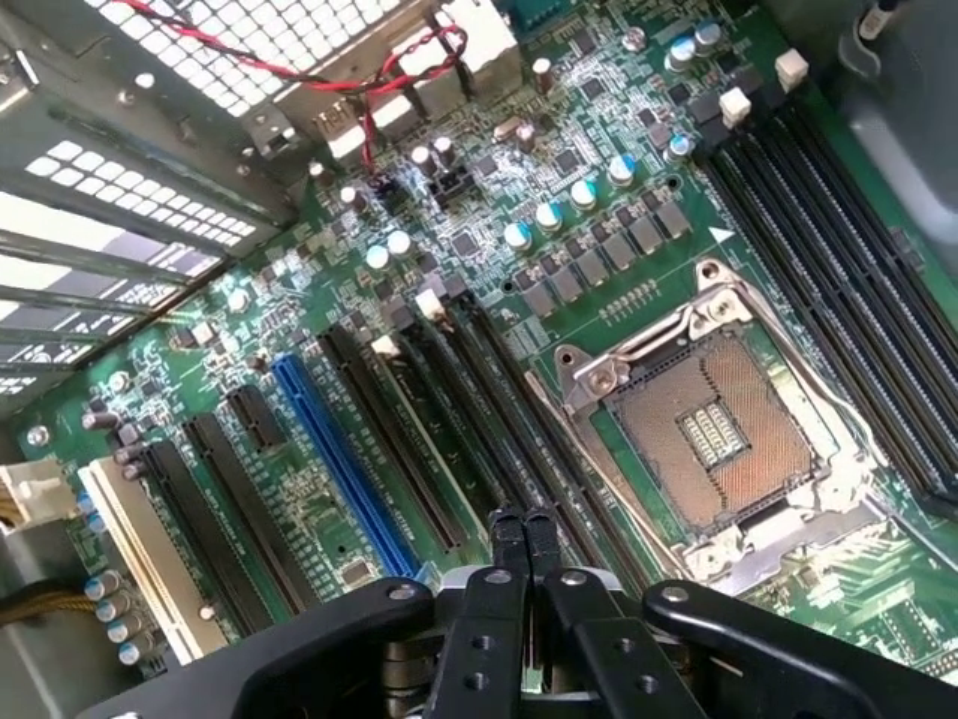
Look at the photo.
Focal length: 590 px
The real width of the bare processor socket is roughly five centimetres.
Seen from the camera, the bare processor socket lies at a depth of twenty centimetres.
